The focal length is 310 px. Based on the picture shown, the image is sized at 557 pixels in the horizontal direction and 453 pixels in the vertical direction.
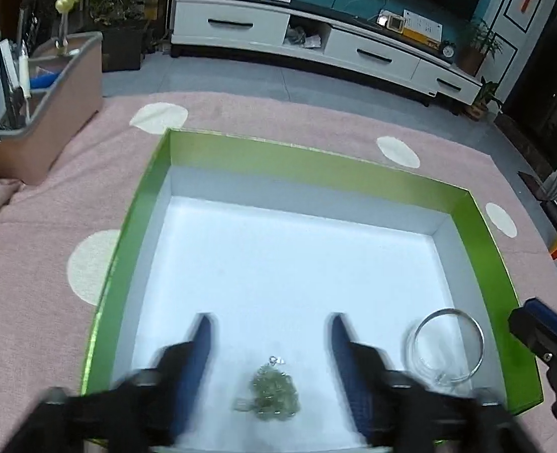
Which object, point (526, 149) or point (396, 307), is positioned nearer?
point (396, 307)

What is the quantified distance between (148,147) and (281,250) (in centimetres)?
18.1

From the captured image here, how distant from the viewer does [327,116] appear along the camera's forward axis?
0.421 metres

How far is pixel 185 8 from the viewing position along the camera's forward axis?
124.2 cm

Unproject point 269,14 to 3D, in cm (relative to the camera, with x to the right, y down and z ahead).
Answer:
(-3.8, -110.6, 134.0)

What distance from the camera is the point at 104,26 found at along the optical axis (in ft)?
3.921

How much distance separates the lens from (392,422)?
65mm

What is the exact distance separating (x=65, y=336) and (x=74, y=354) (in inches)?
0.60

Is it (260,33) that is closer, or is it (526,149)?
(260,33)

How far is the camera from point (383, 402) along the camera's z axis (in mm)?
71

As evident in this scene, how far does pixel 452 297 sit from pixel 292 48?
1.640m

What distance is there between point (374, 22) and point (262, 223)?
197.6 cm

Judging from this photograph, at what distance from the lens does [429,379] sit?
20.2cm

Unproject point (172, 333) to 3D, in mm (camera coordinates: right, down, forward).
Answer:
(-70, 71, 188)

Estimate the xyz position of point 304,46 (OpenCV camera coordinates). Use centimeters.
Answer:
(15.4, -102.5, 154.5)

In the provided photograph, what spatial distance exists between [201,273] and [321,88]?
1589 millimetres

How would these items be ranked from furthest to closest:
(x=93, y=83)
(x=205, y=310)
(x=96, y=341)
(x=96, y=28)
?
(x=96, y=28), (x=93, y=83), (x=205, y=310), (x=96, y=341)

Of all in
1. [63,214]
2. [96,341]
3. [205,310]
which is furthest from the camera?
[63,214]

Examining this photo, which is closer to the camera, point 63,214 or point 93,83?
point 63,214

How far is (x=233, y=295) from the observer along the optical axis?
21.7 cm

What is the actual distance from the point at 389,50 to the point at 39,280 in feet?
6.305

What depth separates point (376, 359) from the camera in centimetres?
8.8

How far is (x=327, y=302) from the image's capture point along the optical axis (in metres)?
0.232
